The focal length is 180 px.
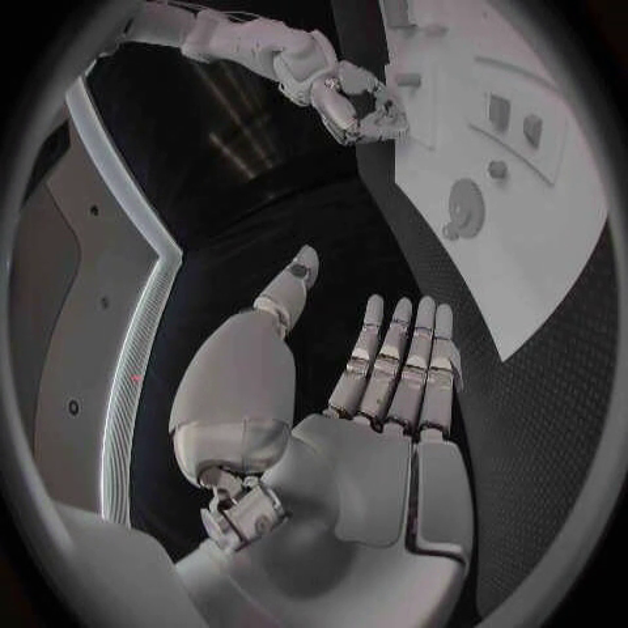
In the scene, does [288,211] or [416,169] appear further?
[288,211]

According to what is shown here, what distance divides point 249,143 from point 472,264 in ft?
4.442

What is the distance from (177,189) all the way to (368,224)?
1531 mm

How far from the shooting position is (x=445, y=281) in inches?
11.34

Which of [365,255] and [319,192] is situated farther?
[319,192]

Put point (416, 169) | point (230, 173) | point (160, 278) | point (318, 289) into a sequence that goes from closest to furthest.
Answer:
point (416, 169) → point (318, 289) → point (230, 173) → point (160, 278)

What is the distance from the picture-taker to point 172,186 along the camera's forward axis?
1017 millimetres

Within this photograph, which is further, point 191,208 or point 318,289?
point 191,208

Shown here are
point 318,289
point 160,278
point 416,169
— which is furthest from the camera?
point 160,278

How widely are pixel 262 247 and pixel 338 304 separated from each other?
0.700 m

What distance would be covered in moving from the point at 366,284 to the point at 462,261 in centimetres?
66.3

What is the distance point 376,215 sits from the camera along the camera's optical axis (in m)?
1.049

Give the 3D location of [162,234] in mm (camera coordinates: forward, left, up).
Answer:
(1308, 1551, 641)

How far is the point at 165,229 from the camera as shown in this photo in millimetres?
1297

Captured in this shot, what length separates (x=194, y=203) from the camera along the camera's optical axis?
1.201m

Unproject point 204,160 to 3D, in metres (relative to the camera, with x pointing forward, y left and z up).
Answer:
(0.952, 0.821, 0.904)

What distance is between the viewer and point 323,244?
1.063 metres

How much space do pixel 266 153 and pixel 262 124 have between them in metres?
0.179

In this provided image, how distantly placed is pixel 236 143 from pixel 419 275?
51.00 inches

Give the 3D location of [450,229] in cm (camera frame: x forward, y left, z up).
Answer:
(20.4, -19.6, 10.0)

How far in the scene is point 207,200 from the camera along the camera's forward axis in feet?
3.991

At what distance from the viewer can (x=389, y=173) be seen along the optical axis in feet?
1.374

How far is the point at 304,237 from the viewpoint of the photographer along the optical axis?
3.717ft
